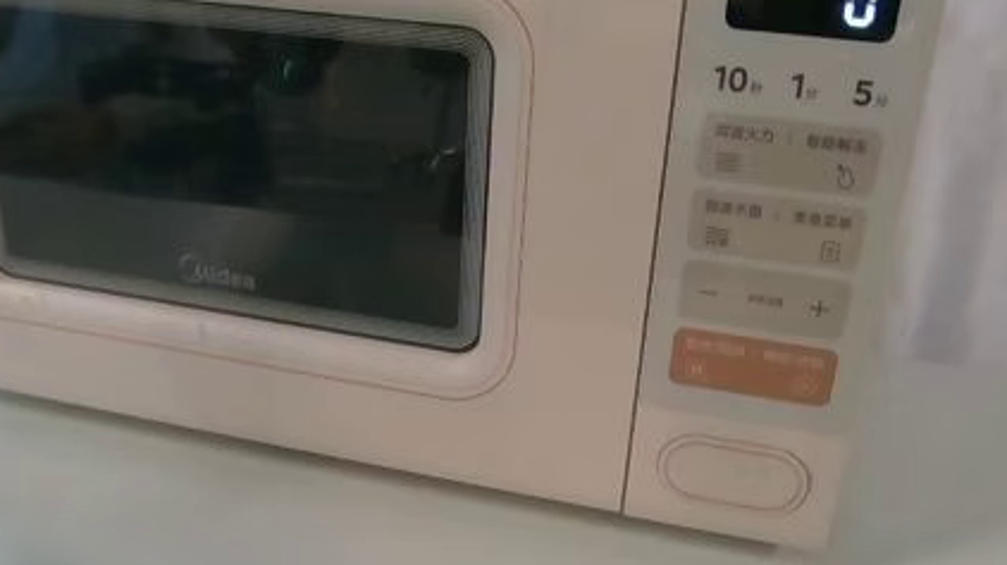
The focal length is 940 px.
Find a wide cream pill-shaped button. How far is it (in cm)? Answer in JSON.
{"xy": [738, 473], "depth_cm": 35.8}
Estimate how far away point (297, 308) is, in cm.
38.6
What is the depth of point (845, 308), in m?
0.325
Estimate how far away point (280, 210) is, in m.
0.372
